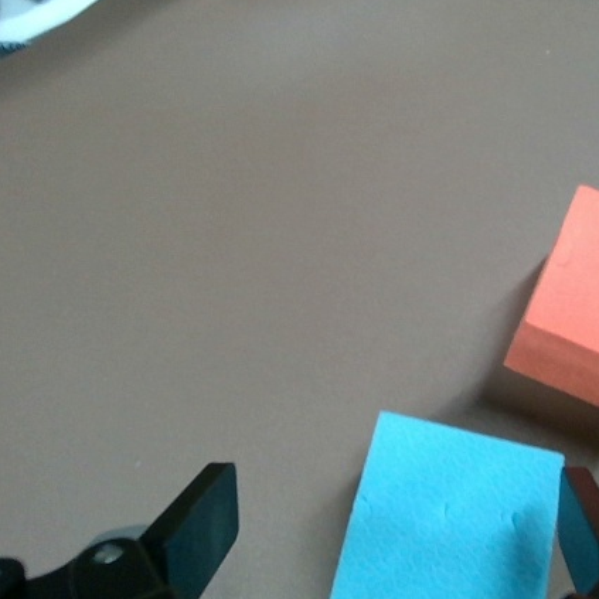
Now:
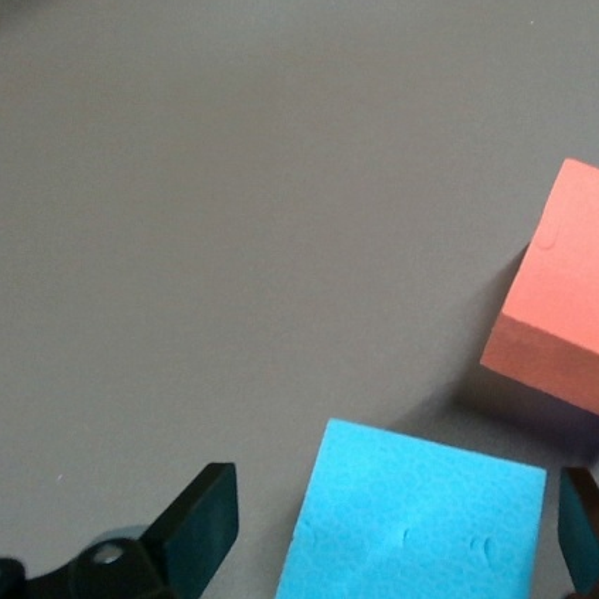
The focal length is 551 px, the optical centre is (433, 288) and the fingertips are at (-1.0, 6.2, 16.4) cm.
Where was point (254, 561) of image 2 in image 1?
[307, 537]
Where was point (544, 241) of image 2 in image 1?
[560, 259]
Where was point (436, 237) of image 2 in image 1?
[463, 251]
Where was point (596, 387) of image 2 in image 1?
out of view
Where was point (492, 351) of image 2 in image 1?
[514, 355]
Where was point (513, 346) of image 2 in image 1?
[533, 350]
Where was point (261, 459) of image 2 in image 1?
[312, 448]
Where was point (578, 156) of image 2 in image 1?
[590, 180]
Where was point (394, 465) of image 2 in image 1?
[436, 450]
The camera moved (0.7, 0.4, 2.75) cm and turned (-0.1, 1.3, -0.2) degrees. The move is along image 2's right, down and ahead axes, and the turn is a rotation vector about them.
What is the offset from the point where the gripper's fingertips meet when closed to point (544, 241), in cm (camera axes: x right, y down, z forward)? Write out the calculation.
Match in image 1: (560, 259)
Lens distortion: small
Without the rotation = (560, 259) rotated by (0.1, -1.3, 0.2) degrees = (547, 259)
Disparity in y = 259 - 241 = 18 px
Pixels from centre = 259 - 288 = -29 px
Depth = (focal length * move down - pixels from centre * move ahead) / disparity = (551 * 0.4 - (-29) * 2.75) / 18 = (220.4 - (-79.75)) / 18 = 300.15 / 18 = 16.7 cm
Right of the camera = (x - centre x) * depth / focal length = (544 - 433) * 16.7 / 551 = 3.4 cm
Down from the camera = (y - centre y) * depth / focal length = (241 - 288) * 16.7 / 551 = -1.4 cm
Offset = (right, down, depth) - fingertips = (3.4, -1.4, 16.7) - (-1.0, 6.2, 16.4) = (4.4, -7.6, 0.3) cm
Would the fingertips close on that exact spot? no
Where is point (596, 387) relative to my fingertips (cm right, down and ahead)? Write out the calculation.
Match in image 1: out of view, so can't triangulate
Depth: about 18.3 cm
Right of the camera = (x - centre x) * depth / focal length = (596 - 433) * 18.3 / 551 = 5.4 cm
Down from the camera = (y - centre y) * depth / focal length = (387 - 288) * 18.3 / 551 = 3.3 cm
Offset = (right, down, depth) - fingertips = (5.4, 3.3, 18.3) - (-1.0, 6.2, 16.4) = (6.4, -2.9, 1.9) cm
Would the fingertips close on that exact spot? no
